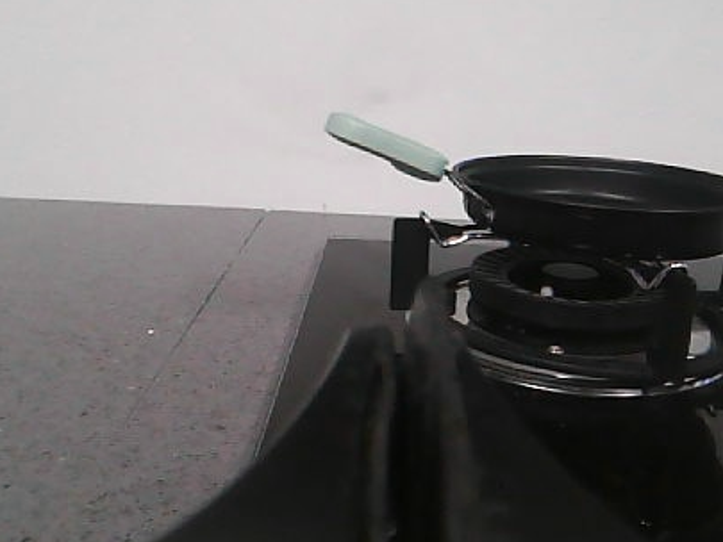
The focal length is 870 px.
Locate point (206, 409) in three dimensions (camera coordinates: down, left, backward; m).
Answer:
(0.061, 0.069, -0.402)

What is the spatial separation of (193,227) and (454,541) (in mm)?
642

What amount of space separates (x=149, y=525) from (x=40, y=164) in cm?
52.0

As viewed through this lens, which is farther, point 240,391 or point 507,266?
point 507,266

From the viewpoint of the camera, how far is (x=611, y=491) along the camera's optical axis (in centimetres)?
33.8

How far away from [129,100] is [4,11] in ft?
0.39

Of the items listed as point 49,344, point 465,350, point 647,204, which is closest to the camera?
point 465,350

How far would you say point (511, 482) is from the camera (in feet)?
0.26

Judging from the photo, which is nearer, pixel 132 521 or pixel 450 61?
pixel 132 521

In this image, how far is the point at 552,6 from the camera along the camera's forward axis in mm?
697

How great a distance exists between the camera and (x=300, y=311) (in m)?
0.53

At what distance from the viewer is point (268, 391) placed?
0.42 meters

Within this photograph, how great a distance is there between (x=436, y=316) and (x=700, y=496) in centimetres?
24.9

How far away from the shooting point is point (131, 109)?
74.4 centimetres

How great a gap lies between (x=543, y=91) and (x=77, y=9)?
390mm

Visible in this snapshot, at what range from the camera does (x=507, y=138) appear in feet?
2.41

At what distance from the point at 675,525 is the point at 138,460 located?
0.669ft

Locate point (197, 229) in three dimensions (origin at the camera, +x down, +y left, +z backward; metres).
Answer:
(-0.033, 0.128, -0.695)

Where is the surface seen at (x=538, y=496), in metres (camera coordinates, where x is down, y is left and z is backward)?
(0.019, -0.015, -0.077)

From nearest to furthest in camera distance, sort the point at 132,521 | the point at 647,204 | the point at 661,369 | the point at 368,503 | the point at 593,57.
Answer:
the point at 368,503 → the point at 132,521 → the point at 661,369 → the point at 647,204 → the point at 593,57

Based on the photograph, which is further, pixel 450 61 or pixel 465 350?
pixel 450 61

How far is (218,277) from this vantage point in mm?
588

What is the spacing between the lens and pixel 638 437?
0.38m
